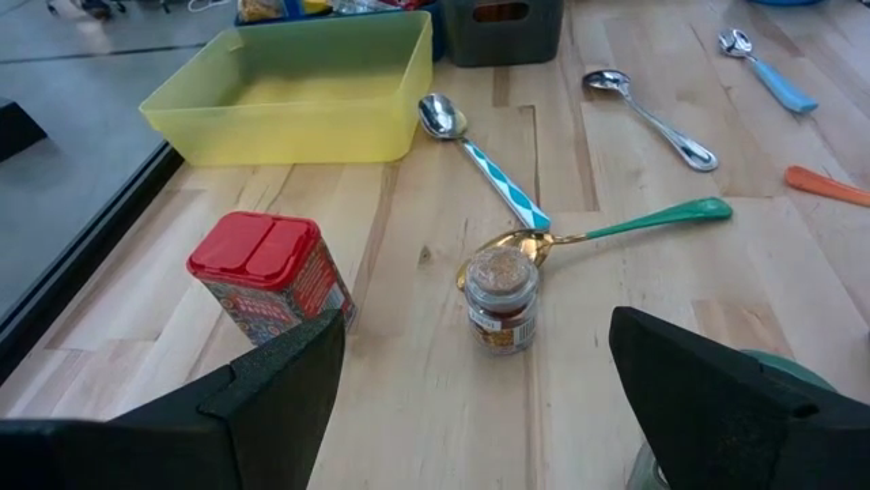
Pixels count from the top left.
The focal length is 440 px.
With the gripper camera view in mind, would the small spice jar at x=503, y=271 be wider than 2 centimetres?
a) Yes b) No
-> a
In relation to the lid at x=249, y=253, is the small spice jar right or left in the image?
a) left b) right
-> b
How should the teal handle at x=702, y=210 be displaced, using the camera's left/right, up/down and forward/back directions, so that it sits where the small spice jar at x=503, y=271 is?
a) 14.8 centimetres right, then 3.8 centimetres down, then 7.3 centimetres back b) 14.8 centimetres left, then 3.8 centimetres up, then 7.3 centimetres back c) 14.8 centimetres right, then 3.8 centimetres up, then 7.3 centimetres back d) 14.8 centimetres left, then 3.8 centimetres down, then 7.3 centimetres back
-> d
